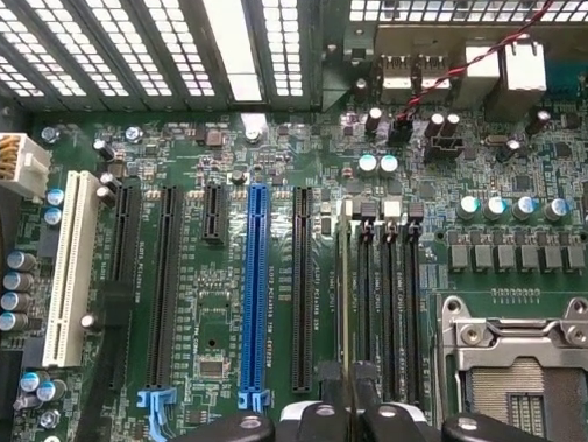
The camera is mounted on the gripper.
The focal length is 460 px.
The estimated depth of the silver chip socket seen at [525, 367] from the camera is 18.9 centimeters.
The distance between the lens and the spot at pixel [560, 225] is 20.8 centimeters.
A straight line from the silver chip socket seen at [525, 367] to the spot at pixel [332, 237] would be 10.2 centimeters long.
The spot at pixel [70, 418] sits 19.8 centimeters from the camera.
